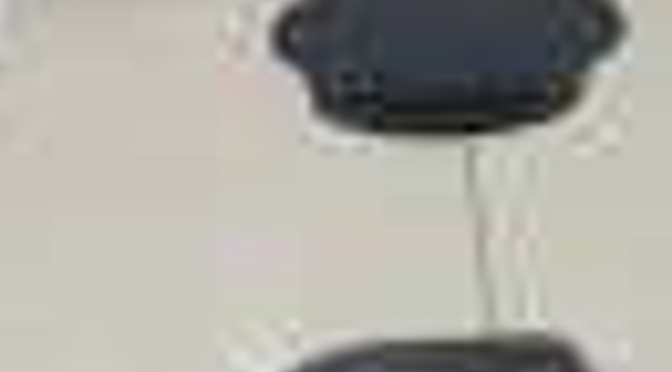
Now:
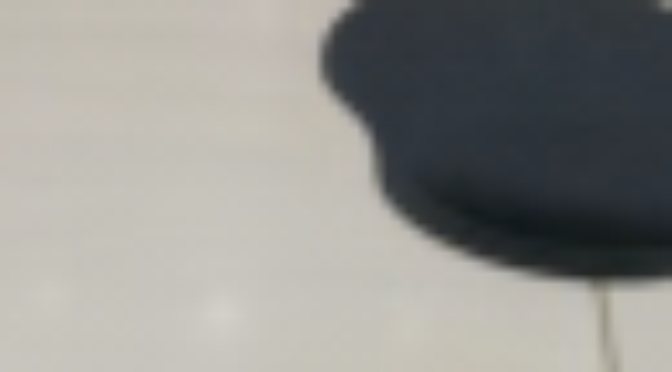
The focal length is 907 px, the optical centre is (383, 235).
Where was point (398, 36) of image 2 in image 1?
[324, 14]
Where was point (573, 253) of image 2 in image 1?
[443, 118]
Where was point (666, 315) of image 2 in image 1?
[521, 155]
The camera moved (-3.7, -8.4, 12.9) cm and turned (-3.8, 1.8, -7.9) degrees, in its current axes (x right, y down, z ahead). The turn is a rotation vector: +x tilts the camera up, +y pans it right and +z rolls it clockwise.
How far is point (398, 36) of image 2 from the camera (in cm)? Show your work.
Same point in image 1: (324, 14)
Lens distortion: small
With the camera's turn undone = (324, 14) rotated by (3.8, -1.8, 7.9) degrees = (330, -59)
Shift in y = -59 - 36 = -95 px
Pixels from centre = -59 - 235 = -294 px
Depth = (focal length * move down - pixels from centre * move ahead) / shift = (907 * (-8.4) - (-294) * 12.9) / (-95) = (-7618.8 - (-3792.6)) / (-95) = -3826.2 / (-95) = 40.3 cm
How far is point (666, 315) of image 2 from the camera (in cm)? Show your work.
Same point in image 1: (521, 155)
Lens distortion: too large to triangulate
Depth: about 28.6 cm
